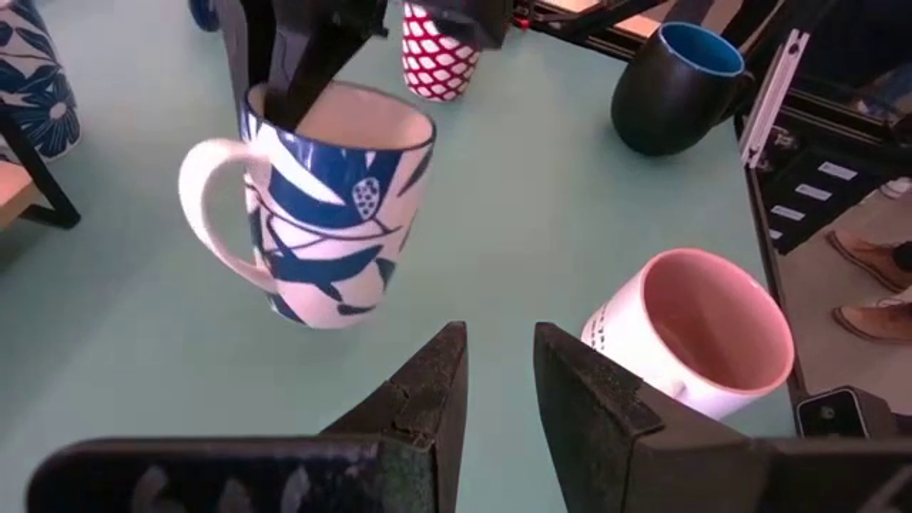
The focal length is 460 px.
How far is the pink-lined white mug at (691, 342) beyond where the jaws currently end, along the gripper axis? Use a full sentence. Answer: Measured along the approach axis, the fingertips are short of the pink-lined white mug at (691, 342) by 0.193 m.
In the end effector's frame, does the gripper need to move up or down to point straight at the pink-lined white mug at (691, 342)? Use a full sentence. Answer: In the gripper frame, pointing straight at the pink-lined white mug at (691, 342) requires the gripper to move down.
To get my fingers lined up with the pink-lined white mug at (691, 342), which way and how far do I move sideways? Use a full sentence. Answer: The left/right displacement of the pink-lined white mug at (691, 342) relative to the tool tip is 0.155 m to the right.
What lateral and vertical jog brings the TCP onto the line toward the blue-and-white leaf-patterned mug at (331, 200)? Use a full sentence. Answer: You point straight at the blue-and-white leaf-patterned mug at (331, 200) after moving 0.061 m to the left and 0.016 m up.
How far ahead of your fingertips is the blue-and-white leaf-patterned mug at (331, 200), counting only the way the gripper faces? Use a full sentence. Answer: Projected onto the approach axis, the distance from the fingertips to the blue-and-white leaf-patterned mug at (331, 200) comes to 0.082 m.
